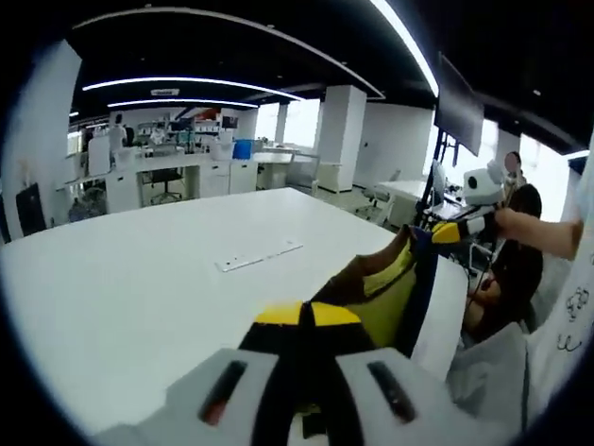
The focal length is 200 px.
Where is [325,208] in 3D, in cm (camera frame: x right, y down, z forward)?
(15.3, -7.9, 107.2)

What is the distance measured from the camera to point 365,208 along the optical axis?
3.61m

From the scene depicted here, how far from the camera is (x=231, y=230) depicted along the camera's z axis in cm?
71.6

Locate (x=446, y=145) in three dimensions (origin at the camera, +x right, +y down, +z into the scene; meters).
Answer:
(1.452, -0.749, 1.437)

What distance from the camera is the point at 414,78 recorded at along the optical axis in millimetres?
2740

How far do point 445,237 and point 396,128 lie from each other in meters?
5.40

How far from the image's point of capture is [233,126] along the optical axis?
4.95 meters

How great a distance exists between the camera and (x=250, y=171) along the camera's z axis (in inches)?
99.96

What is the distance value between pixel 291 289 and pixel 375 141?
212.86 inches

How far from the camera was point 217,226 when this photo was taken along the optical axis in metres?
0.72

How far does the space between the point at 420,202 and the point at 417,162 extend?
4.23m

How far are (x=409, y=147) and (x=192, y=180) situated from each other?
484.7 cm

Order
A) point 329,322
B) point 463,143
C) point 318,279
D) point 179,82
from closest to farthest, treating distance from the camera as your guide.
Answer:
point 329,322 → point 318,279 → point 463,143 → point 179,82

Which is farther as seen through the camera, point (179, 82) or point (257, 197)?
point (179, 82)

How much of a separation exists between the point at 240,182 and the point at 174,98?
5073 mm

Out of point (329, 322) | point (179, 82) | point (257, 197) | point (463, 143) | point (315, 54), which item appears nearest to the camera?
point (329, 322)

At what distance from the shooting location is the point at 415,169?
168.31 inches

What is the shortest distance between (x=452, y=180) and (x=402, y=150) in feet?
5.04

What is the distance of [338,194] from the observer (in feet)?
14.69

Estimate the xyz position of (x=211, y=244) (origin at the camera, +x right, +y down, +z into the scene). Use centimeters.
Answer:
(-28.1, 7.0, 60.7)

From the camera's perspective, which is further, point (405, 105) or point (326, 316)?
point (405, 105)

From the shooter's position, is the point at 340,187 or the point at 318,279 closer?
the point at 318,279

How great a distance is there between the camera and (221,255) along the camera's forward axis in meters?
0.56
